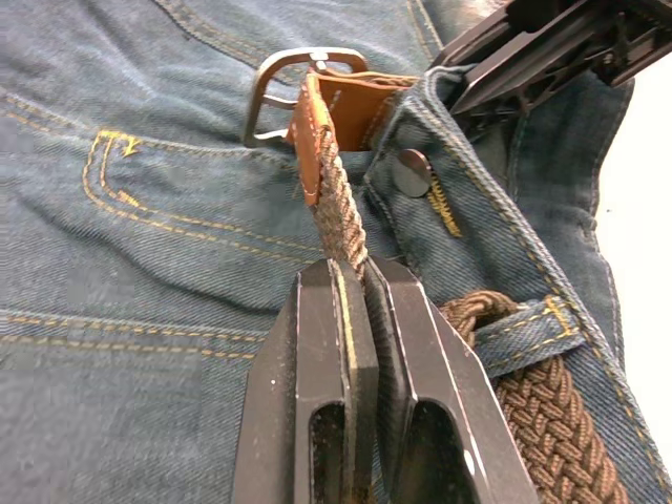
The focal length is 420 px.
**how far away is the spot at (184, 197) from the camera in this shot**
approx. 14.4 centimeters

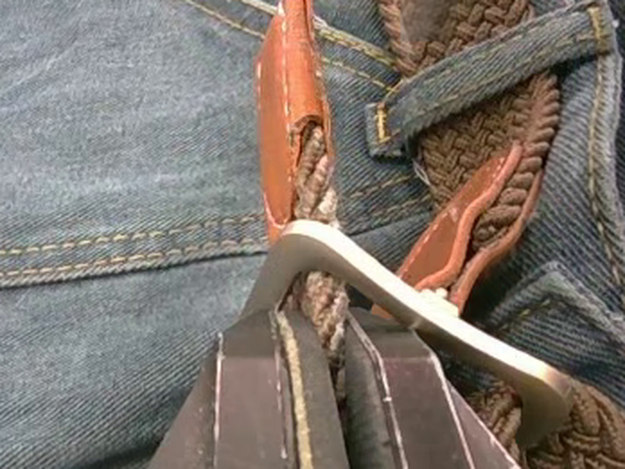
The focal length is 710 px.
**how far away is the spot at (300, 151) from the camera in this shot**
approx. 10.4 centimeters

